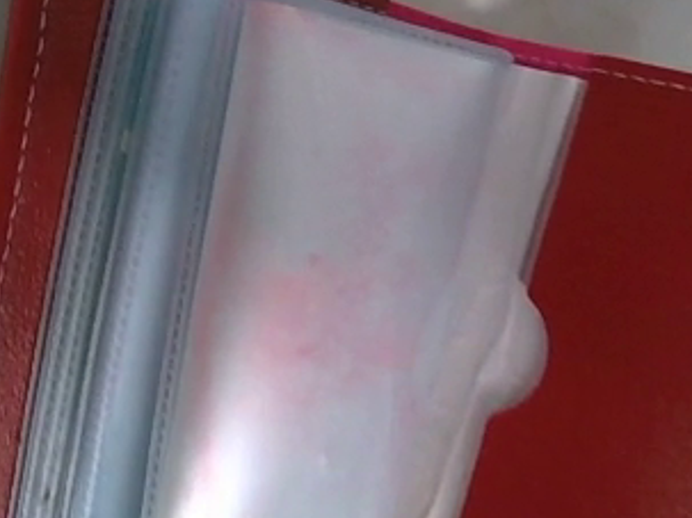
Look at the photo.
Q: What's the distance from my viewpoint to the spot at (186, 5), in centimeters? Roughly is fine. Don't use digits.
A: eleven centimetres
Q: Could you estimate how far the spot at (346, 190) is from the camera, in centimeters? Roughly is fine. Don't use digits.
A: fourteen centimetres
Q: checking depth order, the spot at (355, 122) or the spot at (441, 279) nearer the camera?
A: the spot at (355, 122)
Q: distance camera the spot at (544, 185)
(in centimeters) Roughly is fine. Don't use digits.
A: seventeen centimetres
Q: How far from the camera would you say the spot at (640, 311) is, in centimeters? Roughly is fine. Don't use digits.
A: fifteen centimetres
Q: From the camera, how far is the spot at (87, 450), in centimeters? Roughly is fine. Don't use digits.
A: twelve centimetres
